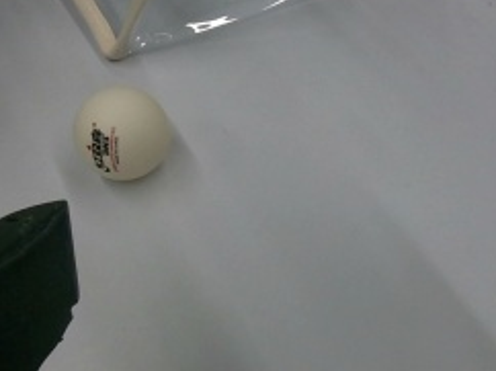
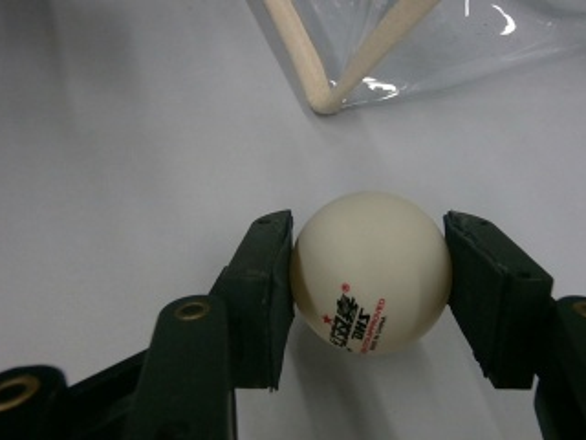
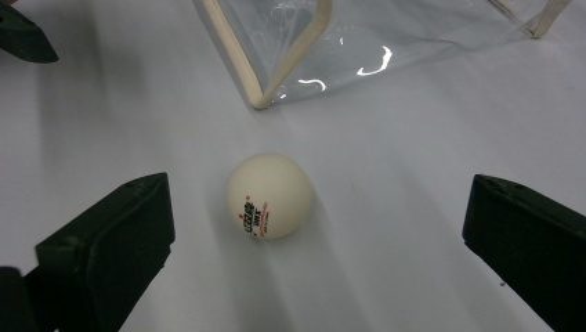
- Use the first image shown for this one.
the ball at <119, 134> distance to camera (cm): 17.2
